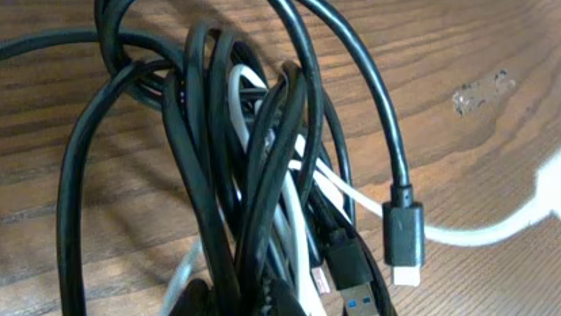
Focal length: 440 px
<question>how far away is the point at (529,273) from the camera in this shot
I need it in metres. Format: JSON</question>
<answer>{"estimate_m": 0.323}</answer>
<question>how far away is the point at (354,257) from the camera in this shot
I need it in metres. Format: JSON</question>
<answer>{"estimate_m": 0.141}</answer>
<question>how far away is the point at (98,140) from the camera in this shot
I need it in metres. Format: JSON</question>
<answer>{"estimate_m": 0.143}</answer>
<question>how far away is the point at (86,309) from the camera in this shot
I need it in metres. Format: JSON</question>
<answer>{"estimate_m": 0.137}</answer>
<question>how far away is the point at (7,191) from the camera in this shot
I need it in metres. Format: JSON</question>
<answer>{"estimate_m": 0.125}</answer>
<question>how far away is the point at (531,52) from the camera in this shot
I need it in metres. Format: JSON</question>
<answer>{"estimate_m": 0.351}</answer>
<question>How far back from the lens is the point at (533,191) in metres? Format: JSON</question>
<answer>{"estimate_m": 0.334}</answer>
